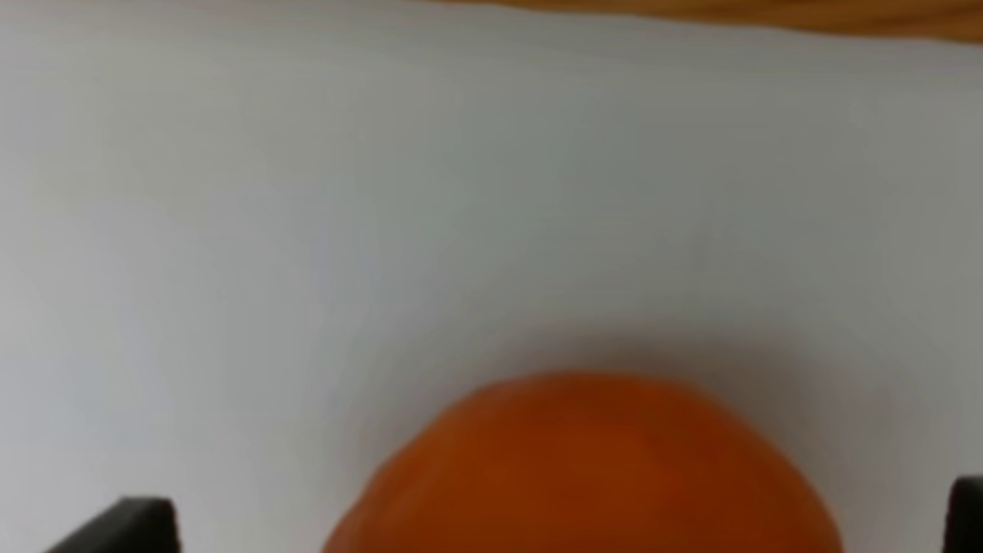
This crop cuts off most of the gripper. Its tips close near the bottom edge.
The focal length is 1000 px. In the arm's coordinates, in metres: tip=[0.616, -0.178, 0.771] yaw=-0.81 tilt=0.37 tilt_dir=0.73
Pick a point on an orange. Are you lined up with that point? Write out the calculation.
Orange: at (579, 545)
Where the gripper would land: (565, 542)
Offset right in the picture ≈ 0.001 m
Offset up in the picture ≈ 0.000 m
Picture right, in the arm's axes = (cos(yaw), sin(yaw)) = (cos(-0.81), sin(-0.81)) = (0.689, -0.724)
Picture up, in the arm's axes = (-sin(yaw), cos(yaw)) = (0.724, 0.689)
Move = offset right · picture right + offset up · picture up = 0.001 · (0.689, -0.724) + 0.000 · (0.724, 0.689) = (0.001, -0.001) m
Goal = tip + move = (0.616, -0.178) + (0.001, -0.001) = (0.617, -0.179) m
Length of the move = √(0.001² + (-0.001)²) = 0.001 m
Lined up (within 0.02 m)? 0.001 < 0.02, so yes
